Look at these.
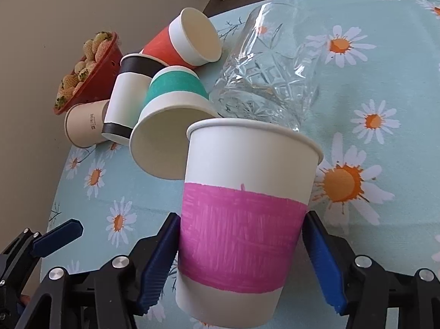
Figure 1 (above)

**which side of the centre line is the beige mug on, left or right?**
left

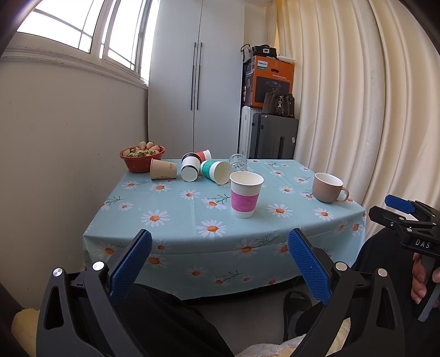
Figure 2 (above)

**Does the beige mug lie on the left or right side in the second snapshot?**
right

